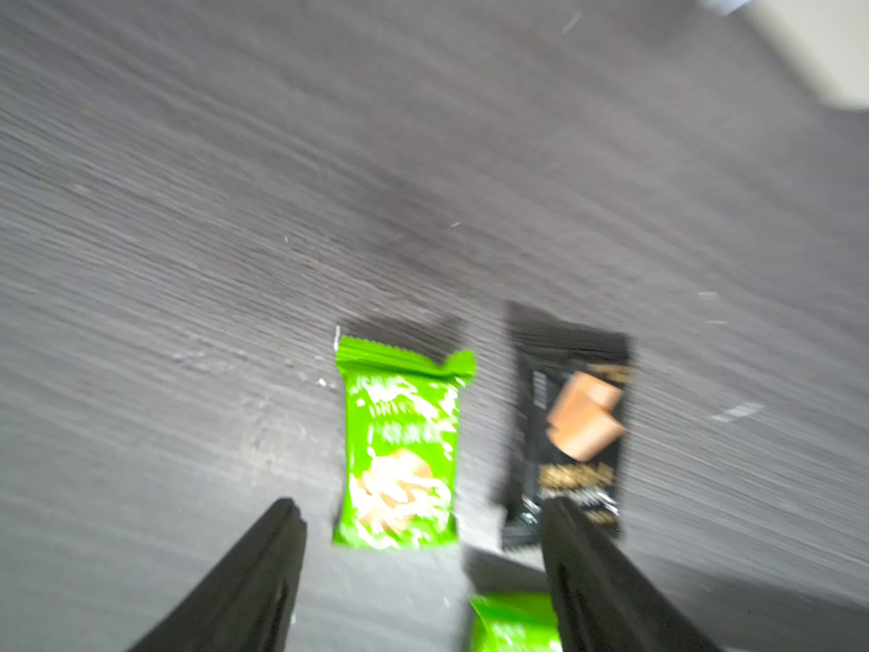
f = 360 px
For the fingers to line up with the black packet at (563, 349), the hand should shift 6 cm to the right.
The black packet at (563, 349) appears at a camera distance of 15 cm.
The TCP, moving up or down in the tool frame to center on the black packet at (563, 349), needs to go 1 cm up.
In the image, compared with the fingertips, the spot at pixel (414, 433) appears higher.
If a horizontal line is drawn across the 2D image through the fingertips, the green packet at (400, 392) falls above it.
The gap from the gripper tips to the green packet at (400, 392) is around 5 cm.
